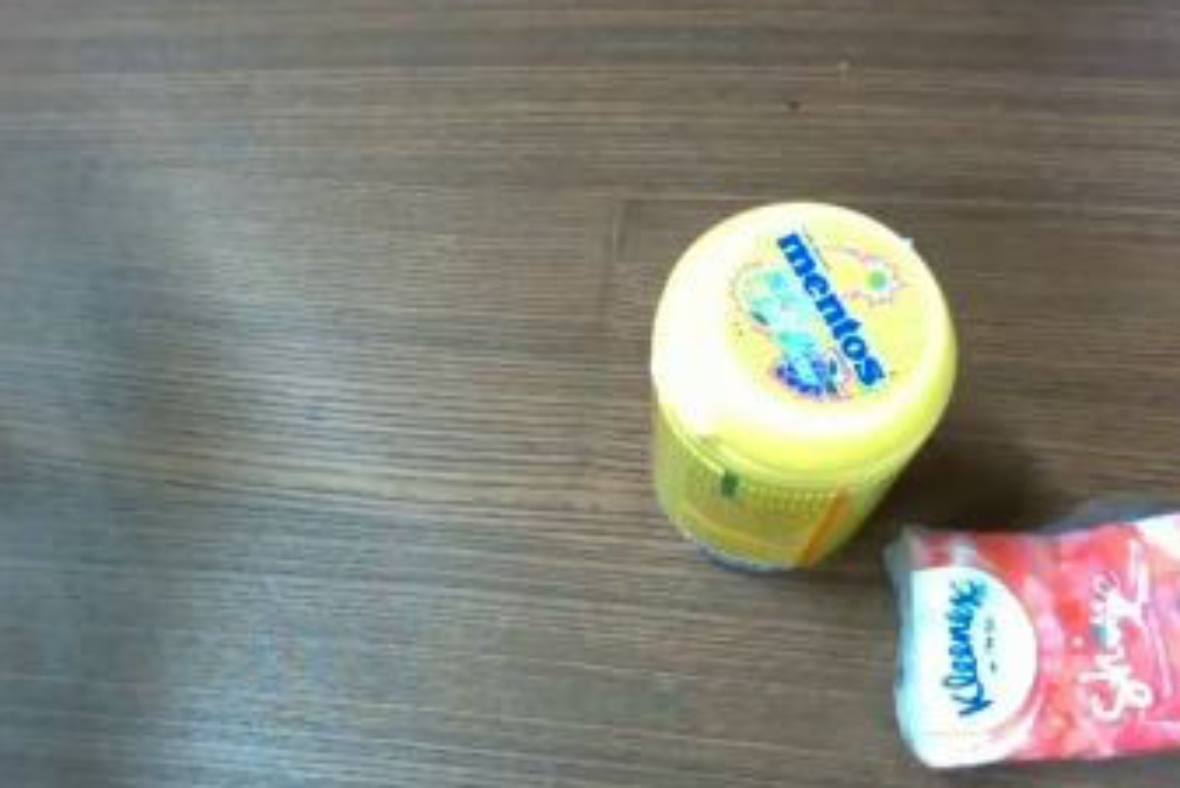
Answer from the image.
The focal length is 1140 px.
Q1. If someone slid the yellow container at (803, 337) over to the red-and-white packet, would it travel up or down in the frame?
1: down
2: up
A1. 1

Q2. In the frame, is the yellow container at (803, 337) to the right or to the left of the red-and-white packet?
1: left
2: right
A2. 1

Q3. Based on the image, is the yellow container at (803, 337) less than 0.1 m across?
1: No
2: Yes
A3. 2

